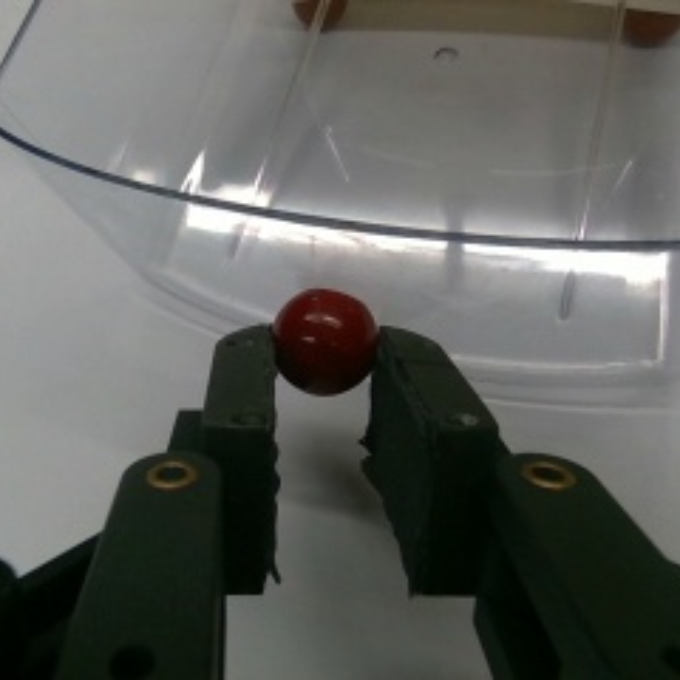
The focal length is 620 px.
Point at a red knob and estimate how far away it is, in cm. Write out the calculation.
Position in the image: (324, 338)
Edge pixels: (325, 290), (325, 395)
Size in pixels = 395 - 290 = 105 px
Real size ≈ 1.6 cm
Depth = focal length · real size / size in pixels = 620 · 1.6 / 105 = 9.4 cm
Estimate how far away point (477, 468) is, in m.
0.072
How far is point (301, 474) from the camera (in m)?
0.122
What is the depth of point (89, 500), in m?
0.127
